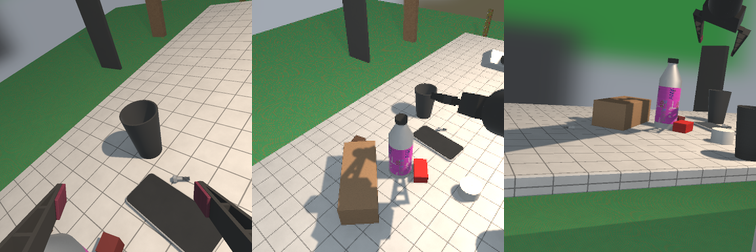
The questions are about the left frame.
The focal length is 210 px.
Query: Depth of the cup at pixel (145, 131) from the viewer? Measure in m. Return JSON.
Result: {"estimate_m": 0.396}
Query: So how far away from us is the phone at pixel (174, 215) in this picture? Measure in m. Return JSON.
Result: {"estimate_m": 0.352}
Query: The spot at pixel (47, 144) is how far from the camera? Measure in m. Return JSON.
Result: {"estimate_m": 2.190}
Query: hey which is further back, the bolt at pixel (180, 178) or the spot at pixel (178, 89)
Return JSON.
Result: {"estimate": "spot at pixel (178, 89)"}
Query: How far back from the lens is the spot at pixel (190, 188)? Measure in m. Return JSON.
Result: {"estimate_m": 0.388}
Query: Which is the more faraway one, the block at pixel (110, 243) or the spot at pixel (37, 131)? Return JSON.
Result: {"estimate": "spot at pixel (37, 131)"}
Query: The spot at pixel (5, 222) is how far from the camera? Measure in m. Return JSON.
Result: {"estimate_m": 0.442}
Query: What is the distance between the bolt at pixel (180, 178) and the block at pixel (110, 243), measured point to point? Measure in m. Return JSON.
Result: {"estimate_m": 0.165}
